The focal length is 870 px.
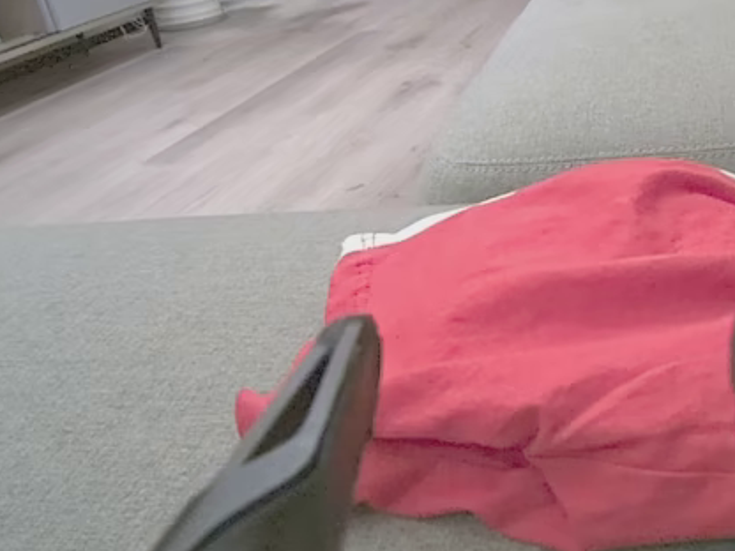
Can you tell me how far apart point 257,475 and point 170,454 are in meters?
0.24

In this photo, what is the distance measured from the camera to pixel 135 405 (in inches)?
13.62

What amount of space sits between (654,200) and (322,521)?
0.24m

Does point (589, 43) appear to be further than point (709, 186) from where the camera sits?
Yes

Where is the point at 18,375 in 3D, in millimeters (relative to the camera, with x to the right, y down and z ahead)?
(-140, 41, 390)

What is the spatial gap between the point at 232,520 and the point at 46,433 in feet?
0.93

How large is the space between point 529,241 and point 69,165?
193.7 centimetres

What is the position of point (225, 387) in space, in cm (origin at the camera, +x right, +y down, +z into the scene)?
(-5.1, 4.2, 34.1)

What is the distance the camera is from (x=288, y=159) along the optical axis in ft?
6.01

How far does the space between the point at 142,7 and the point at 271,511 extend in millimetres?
3238

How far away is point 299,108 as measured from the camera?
2.17 m

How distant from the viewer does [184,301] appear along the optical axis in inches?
16.55

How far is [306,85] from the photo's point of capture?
2360 millimetres

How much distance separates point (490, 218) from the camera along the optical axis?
33.0cm

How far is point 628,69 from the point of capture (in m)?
0.70

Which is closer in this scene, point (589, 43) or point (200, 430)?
point (200, 430)

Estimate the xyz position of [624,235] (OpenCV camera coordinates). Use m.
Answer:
(0.087, -0.014, 0.288)

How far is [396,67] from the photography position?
237.7cm

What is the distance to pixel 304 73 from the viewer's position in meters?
2.52
